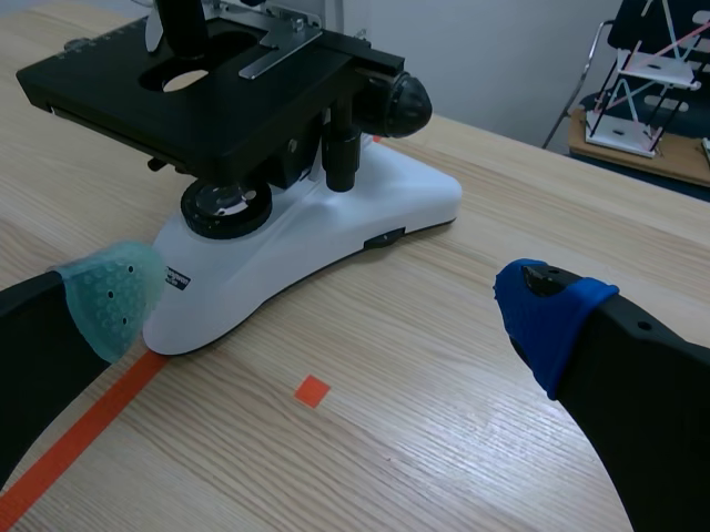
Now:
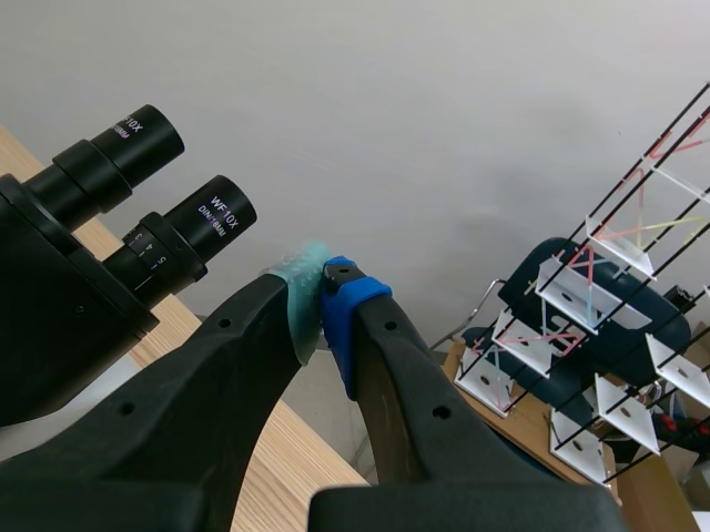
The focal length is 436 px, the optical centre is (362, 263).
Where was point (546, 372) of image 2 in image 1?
[691, 82]
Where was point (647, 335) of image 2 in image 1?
out of view
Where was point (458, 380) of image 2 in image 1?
[590, 137]
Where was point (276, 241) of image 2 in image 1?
hidden
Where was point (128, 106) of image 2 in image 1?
out of view
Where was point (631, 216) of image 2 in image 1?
out of view
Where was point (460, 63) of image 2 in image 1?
out of view
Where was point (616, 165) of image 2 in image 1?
out of view
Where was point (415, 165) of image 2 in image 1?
out of view
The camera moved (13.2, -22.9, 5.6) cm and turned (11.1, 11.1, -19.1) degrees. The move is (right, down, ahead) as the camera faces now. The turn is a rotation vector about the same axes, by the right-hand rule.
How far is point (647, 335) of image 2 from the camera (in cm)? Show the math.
Match in image 1: out of view, so can't triangulate
Depth ≈ 101.4 cm
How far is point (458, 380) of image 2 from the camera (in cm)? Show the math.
Match in image 1: (590, 137)
Lens distortion: small
Without the rotation = (590, 137) rotated by (-11.1, -11.1, 19.1) degrees = (501, 289)
Parallax in y = 289 - 380 = -91 px
Pixels from centre = 289 - 263 = 26 px
Depth = (focal length × move down - pixels from centre × move ahead) / parallax = (436 × (-22.9) - 26 × 5.6) / (-91) = (-9984.4 - 145.6) / (-91) = -10130 / (-91) = 111.3 cm
